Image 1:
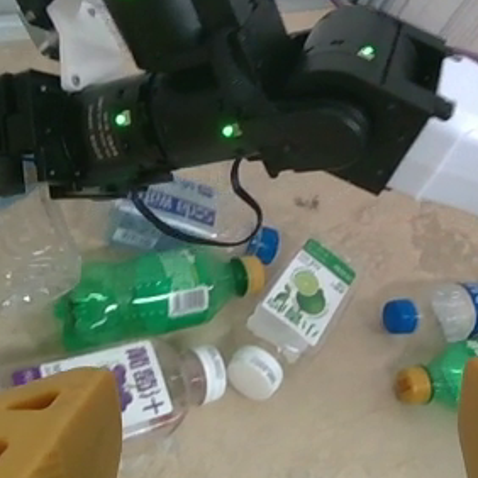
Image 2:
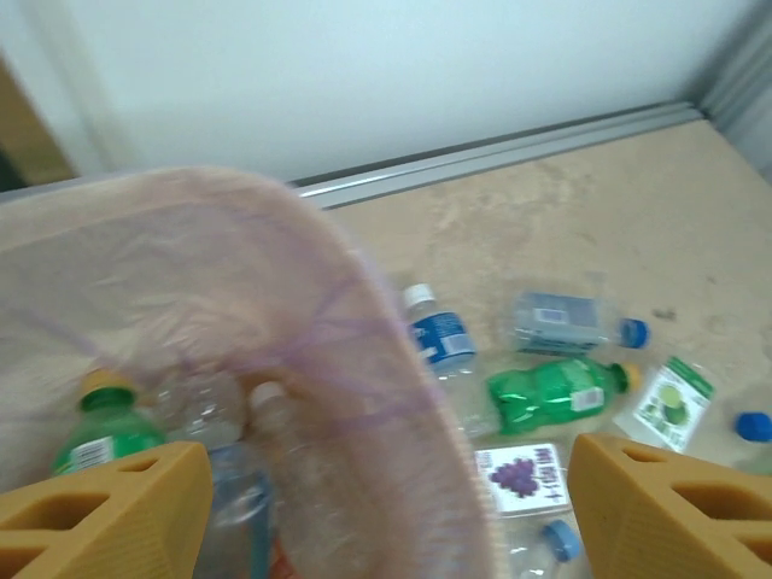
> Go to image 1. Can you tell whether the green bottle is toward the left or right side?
left
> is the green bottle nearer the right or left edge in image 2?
right
